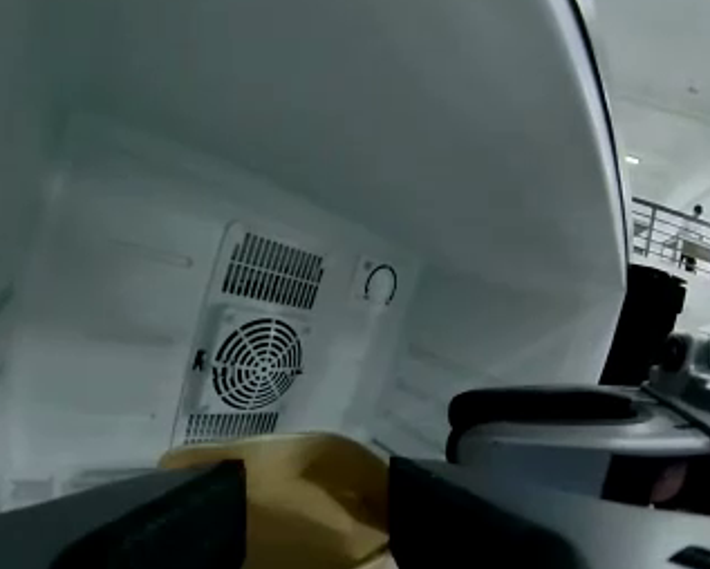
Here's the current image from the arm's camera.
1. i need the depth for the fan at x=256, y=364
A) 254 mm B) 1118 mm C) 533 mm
A)
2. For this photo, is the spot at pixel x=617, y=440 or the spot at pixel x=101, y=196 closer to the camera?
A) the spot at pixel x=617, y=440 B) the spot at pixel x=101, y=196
A)
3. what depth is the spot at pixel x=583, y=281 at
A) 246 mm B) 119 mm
A)
